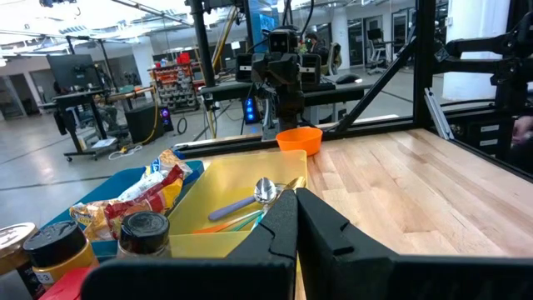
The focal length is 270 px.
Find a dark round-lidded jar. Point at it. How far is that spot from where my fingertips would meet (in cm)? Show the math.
Where the fingertips would meet: at (294, 200), depth ≈ 11.0 cm
Dark round-lidded jar: at (145, 226), depth ≈ 26.0 cm
Forward = object depth − fingertip depth = 26.0 − 11.0 = 15.0 cm
Right of the fingertips ≈ -13.0 cm
Down from the fingertips ≈ 5.2 cm
Straight-line distance = √(forward² + right² + down²) = √(15.0² + (-13.0)² + 5.2²) = 20.5 cm
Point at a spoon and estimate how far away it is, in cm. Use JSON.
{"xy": [265, 191], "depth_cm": 45.4}
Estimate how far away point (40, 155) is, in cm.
435.1
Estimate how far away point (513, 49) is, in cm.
68.5
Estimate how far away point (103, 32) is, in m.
4.393
